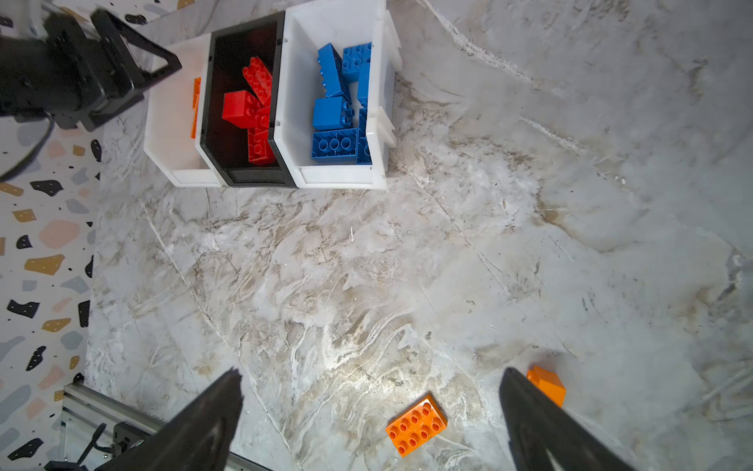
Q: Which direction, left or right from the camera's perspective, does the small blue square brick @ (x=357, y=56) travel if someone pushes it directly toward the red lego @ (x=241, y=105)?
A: Left
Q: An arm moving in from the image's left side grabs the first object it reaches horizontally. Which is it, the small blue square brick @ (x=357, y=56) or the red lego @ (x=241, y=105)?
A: The red lego
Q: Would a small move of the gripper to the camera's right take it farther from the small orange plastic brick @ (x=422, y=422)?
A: No
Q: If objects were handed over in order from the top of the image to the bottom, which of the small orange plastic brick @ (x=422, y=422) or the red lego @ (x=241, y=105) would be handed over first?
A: The red lego
